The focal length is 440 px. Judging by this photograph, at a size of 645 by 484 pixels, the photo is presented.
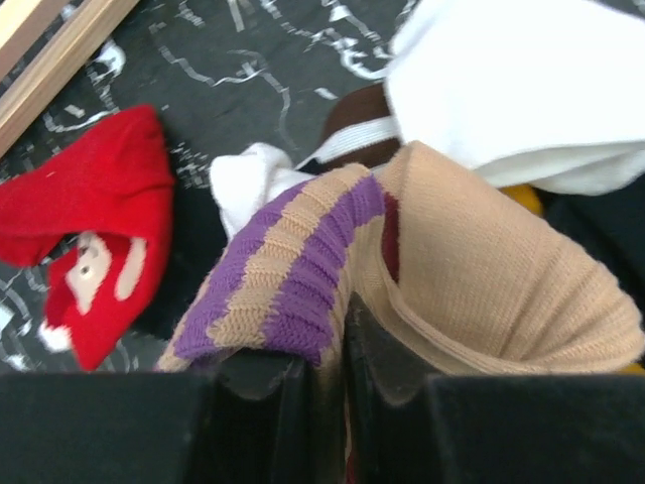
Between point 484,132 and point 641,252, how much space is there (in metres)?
0.081

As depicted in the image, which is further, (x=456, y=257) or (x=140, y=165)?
(x=140, y=165)

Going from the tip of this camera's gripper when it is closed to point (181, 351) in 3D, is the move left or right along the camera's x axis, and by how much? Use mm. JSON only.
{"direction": "left", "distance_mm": 29}

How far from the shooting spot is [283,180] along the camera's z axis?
141 mm

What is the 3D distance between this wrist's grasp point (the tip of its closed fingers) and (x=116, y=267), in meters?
0.115

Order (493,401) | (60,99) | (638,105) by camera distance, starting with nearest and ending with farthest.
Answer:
(493,401) → (638,105) → (60,99)

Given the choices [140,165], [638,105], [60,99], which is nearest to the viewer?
[638,105]

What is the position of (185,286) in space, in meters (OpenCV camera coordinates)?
(-0.069, 0.023, 0.223)

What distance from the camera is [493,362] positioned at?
0.116m

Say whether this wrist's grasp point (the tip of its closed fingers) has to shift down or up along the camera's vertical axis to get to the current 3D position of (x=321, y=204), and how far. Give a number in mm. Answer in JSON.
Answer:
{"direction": "up", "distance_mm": 28}

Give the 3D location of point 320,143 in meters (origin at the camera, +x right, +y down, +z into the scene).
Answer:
(0.000, -0.045, 0.199)

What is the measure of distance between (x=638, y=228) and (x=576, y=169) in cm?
3.9

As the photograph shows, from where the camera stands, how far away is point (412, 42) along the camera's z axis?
0.177 m

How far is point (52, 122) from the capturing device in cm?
24.6

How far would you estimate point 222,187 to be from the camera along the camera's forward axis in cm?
14.4

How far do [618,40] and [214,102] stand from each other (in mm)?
175

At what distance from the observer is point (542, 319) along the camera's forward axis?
0.116 m

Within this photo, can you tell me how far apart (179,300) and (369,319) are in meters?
0.142

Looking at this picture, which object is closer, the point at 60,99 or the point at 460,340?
the point at 460,340

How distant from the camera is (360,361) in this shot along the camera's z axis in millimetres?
86

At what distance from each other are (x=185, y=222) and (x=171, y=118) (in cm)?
5.5

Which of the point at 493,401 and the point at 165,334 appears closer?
the point at 493,401

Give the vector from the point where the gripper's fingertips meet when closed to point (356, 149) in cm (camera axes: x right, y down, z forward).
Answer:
(1.1, -5.7, 3.1)

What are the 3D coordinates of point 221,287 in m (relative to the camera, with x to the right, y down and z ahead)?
(-0.021, 0.009, 0.091)

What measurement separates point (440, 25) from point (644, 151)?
0.270 feet

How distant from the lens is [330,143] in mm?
185

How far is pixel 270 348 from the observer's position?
8.5cm
